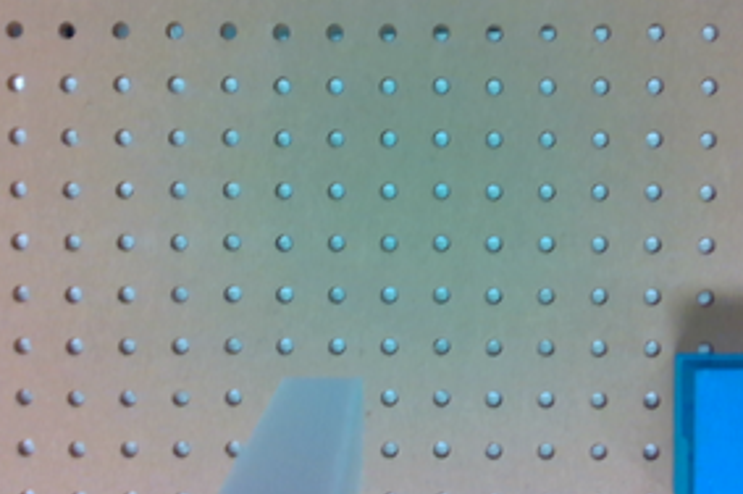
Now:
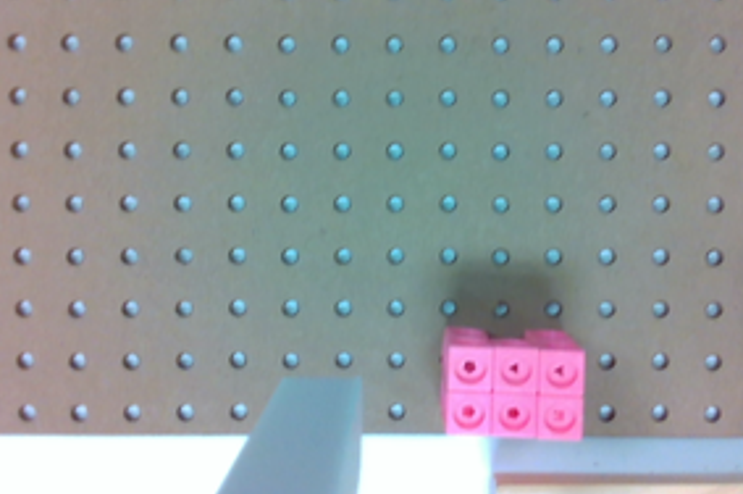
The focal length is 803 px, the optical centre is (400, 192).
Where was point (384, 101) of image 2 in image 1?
[171, 402]
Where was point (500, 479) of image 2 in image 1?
out of view
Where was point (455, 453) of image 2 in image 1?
out of view
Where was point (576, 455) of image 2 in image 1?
out of view
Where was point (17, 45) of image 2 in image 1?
out of view
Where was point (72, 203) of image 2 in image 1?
out of view
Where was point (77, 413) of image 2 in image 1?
out of view
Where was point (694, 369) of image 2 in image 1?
out of view
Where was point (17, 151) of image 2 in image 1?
out of view
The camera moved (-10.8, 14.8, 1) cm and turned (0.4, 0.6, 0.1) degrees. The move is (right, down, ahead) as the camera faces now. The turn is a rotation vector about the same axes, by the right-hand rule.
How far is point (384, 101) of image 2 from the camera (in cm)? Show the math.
Match in image 1: (171, 402)
Lens distortion: small
With the camera's turn undone = (171, 402) rotated by (-0.4, -0.6, -0.1) degrees = (162, 409)
Parallax in y = 409 - 101 = 308 px
Pixels from centre = 409 - 192 = 217 px
Depth = (focal length * move down - pixels from centre * move ahead) / parallax = (803 * 14.8 - 217 * 1) / 308 = (11884.4 - 217) / 308 = 11667.4 / 308 = 37.9 cm
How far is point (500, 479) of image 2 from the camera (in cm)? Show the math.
Match in image 1: out of view, so can't triangulate
Depth ≈ 38.4 cm
